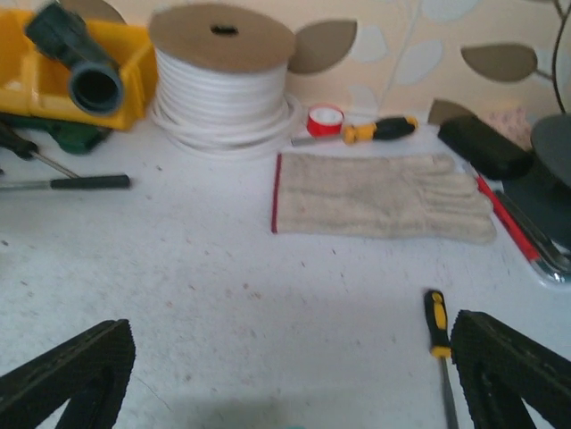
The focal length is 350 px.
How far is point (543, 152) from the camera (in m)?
0.381
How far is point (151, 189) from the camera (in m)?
0.391
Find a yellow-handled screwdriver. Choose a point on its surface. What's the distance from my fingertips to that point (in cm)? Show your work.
Where the fingertips would meet: pixel (286, 332), depth ≈ 9.6 cm
Yellow-handled screwdriver: pixel (387, 129), depth ≈ 46.7 cm
Forward = object depth - fingertip depth = 46.7 - 9.6 = 37.1 cm
Right of the fingertips ≈ 14.1 cm
Down from the fingertips ≈ -14.6 cm
Total distance = sqrt(forward^2 + right^2 + down^2) = sqrt(37.1^2 + 14.1^2 + (-14.6)^2) = 42.3 cm
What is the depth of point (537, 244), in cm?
36.5
